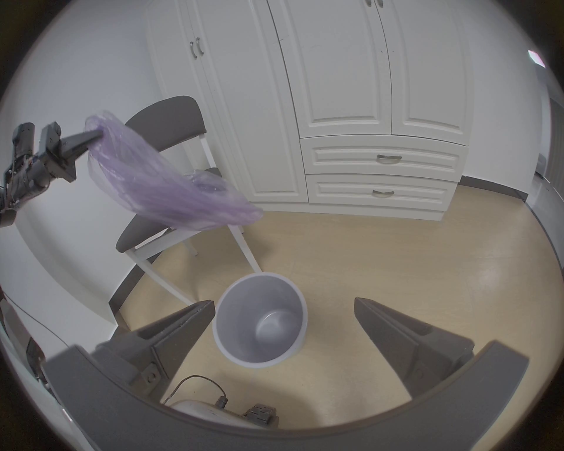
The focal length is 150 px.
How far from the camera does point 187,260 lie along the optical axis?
0.837 metres

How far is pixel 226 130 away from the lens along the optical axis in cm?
71.0

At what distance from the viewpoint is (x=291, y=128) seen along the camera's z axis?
2.021 ft

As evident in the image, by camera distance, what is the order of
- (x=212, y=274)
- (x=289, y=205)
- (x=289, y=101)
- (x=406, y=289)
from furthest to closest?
(x=289, y=205)
(x=212, y=274)
(x=289, y=101)
(x=406, y=289)

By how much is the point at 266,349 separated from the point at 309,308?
0.695 ft

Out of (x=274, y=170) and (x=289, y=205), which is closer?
(x=274, y=170)

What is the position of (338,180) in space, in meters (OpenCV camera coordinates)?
(0.279, -0.226, 0.716)

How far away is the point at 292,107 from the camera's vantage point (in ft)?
1.803

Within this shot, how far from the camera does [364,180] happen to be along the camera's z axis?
664 millimetres

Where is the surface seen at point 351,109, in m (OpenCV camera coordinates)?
(0.276, -0.463, 0.480)

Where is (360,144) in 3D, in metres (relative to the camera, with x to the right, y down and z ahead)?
(0.332, -0.345, 0.558)

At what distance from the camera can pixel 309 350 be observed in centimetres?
40.3

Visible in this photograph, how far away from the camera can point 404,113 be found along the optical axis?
407 mm

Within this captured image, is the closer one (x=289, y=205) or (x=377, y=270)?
(x=377, y=270)

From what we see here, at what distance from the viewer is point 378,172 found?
1.982 ft

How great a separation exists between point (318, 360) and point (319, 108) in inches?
35.97

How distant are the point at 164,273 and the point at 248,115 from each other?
1030mm

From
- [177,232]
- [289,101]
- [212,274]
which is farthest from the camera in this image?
[212,274]

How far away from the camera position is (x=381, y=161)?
56.6 cm

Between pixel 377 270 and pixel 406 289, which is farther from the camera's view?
pixel 377 270

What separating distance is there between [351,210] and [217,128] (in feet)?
2.901

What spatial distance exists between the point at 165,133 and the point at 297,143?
0.584m

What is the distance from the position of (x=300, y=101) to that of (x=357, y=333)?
2.939 ft
